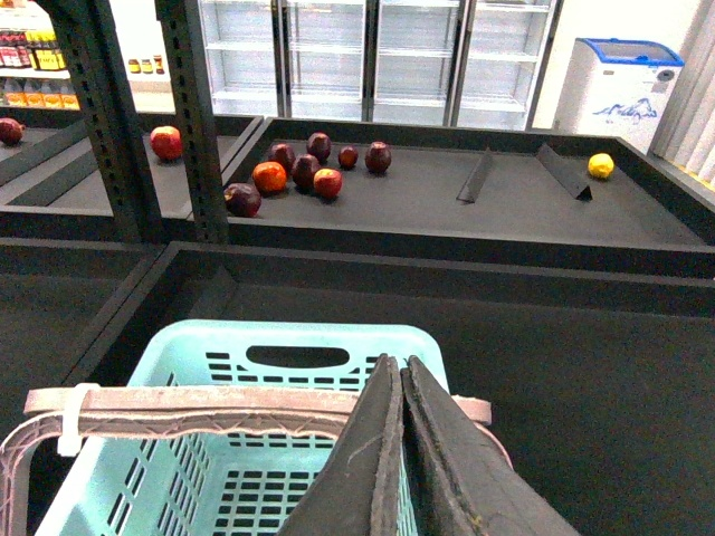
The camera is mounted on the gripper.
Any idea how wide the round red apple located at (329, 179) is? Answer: Roughly 7.3 centimeters
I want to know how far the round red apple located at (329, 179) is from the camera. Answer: Roughly 115.5 centimeters
